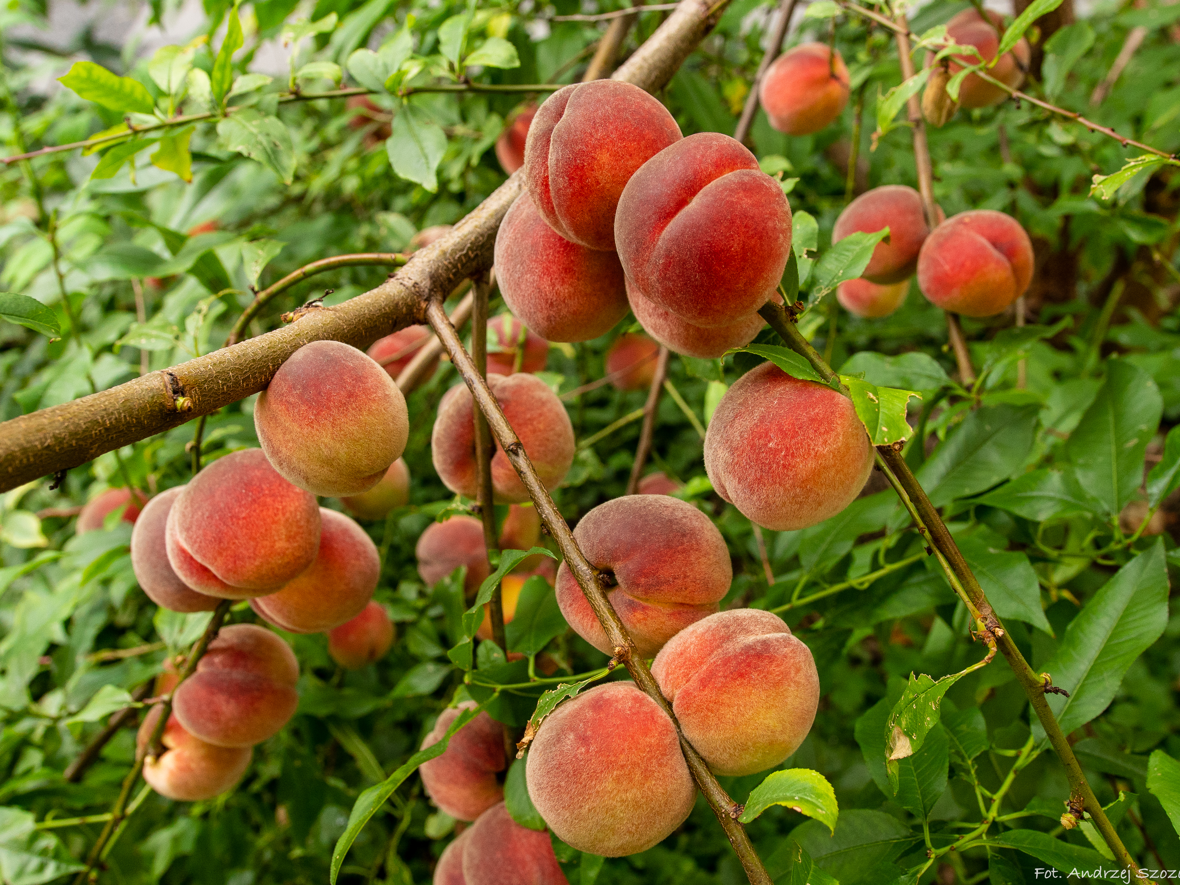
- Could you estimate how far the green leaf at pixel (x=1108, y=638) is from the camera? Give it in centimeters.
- The depth is 40.9 cm.
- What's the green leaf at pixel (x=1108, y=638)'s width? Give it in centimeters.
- Somewhere near 3.0 cm.
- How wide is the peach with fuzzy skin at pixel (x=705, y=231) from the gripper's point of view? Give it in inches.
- Somewhere near 2.4 in.
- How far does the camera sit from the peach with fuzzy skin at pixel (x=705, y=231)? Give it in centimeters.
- It's roughly 31.6 cm from the lens.
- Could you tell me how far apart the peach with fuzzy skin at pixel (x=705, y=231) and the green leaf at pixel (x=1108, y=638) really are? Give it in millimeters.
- Around 242 mm, point to point.
